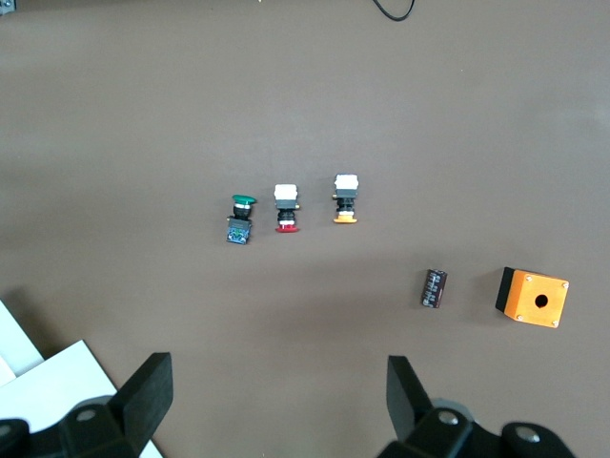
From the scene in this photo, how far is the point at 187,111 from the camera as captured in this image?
621mm

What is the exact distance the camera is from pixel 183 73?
615 millimetres

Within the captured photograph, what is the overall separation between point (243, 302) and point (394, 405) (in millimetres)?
539

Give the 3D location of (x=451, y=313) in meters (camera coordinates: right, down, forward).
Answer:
(0.255, 0.147, 0.651)

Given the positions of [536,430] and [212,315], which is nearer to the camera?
[536,430]

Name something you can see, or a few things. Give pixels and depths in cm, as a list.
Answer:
- green-capped button (241, 218): 61.8 cm
- drawer (48, 381): 55.1 cm

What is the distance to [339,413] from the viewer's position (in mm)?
671

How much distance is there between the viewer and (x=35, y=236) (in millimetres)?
644

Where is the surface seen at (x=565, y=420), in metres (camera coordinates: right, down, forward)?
(0.472, 0.347, 0.668)

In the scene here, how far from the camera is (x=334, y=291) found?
649mm

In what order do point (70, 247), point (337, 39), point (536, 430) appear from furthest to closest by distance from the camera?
point (70, 247) → point (337, 39) → point (536, 430)

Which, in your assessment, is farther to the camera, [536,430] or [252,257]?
[252,257]

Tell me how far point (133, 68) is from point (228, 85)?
162mm

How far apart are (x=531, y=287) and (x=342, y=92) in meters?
0.44

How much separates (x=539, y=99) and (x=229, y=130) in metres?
0.53

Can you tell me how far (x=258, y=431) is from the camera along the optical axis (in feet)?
2.22

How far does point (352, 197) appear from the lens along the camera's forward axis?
1.990ft

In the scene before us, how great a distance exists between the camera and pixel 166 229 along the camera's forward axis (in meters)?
0.64
